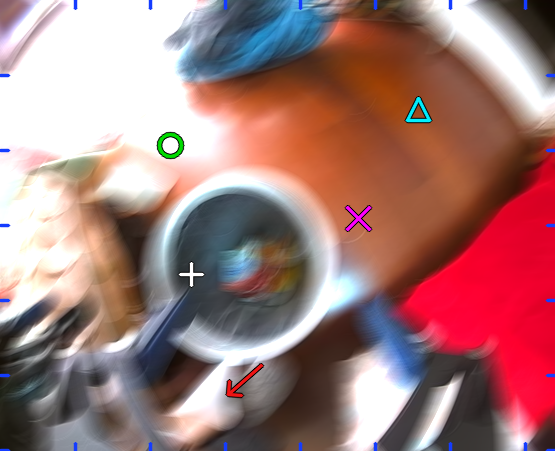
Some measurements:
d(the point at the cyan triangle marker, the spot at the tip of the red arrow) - 0.983 m
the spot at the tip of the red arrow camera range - 0.350 m
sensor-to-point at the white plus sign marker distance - 0.346 m
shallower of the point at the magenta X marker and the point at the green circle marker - the point at the magenta X marker
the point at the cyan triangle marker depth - 0.519 m
